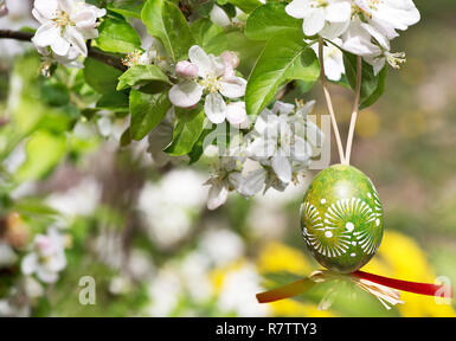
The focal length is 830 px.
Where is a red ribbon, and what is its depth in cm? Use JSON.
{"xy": [358, 275], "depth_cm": 46.4}
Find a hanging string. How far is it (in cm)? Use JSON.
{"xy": [329, 103], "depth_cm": 44.7}
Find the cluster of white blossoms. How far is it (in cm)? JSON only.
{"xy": [267, 154], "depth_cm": 47.0}
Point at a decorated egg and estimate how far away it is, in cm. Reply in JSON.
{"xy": [341, 218], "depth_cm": 43.9}
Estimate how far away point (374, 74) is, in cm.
46.8
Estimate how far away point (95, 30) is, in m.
0.470
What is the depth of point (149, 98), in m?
0.459
